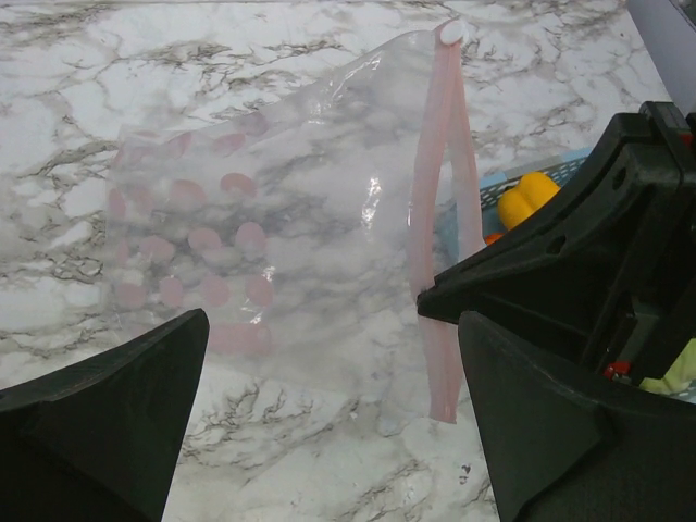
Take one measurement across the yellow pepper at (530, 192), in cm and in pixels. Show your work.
True size ≈ 6.5 cm
Endpoints: (500, 219), (548, 177)
Size in pixels = √((548 − 500)² + (219 − 177)²) = 64 px
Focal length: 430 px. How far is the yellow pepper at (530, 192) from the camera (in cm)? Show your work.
Depth = focal length × true size ÷ size in pixels = 430 × 6.5 ÷ 64 = 43.7 cm
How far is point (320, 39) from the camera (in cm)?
55.8
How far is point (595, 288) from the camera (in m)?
0.172
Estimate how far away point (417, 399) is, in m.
0.453
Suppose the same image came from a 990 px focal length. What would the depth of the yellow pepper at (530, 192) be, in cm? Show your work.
Depth = focal length × true size ÷ size in pixels = 990 × 6.5 ÷ 64 = 100.5 cm
